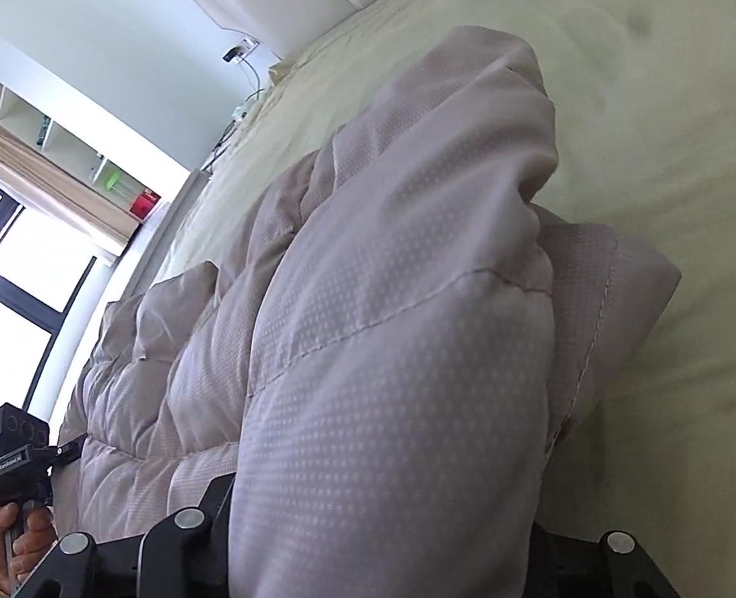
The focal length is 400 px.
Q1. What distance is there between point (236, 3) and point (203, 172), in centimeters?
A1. 88.6 cm.

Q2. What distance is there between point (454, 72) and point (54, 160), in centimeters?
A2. 268.4 cm.

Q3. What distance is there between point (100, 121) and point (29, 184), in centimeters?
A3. 70.9 cm.

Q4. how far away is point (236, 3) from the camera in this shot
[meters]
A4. 1.258 m.

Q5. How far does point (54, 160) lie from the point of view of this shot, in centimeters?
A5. 179.8 cm.

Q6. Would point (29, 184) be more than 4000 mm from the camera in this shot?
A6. Nope.

